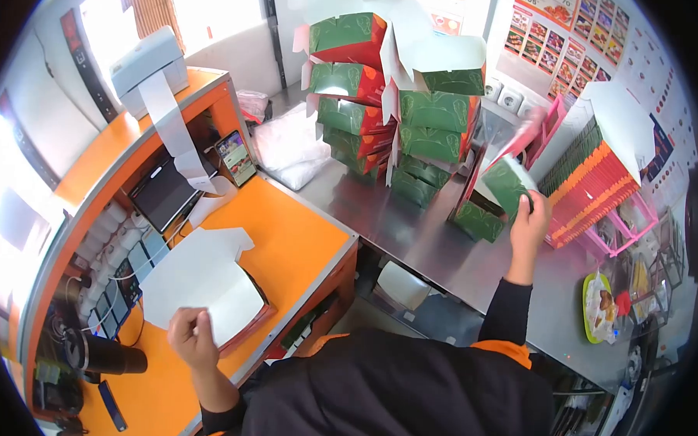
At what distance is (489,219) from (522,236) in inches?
6.29

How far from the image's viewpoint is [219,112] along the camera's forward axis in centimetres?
46.7

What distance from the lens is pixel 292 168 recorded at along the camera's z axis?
0.653 meters

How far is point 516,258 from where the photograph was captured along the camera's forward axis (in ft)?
1.038

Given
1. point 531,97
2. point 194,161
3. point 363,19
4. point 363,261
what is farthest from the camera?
point 363,261

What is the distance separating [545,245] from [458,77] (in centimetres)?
61.9

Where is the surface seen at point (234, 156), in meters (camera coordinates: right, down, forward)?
(-0.298, -0.164, 0.557)

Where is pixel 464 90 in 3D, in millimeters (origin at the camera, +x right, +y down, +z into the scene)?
(216, -237, 359)

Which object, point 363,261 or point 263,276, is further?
point 363,261

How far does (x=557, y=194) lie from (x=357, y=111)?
0.552 metres

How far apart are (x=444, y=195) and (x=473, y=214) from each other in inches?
6.75

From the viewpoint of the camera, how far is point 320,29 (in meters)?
0.290

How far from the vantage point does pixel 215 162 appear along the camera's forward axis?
1.972 ft

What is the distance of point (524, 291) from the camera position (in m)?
0.687

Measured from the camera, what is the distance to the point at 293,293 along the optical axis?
0.483 m

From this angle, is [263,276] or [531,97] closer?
[263,276]

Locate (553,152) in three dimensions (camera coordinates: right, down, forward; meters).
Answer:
(0.565, -0.182, 0.453)

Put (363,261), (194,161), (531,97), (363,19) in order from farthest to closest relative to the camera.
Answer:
(363,261), (531,97), (194,161), (363,19)

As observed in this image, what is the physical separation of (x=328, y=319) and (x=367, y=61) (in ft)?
3.682

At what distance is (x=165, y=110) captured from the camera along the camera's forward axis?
331 mm

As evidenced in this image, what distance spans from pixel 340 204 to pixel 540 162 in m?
0.660

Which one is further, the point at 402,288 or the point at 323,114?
the point at 402,288

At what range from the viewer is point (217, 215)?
1.917 ft
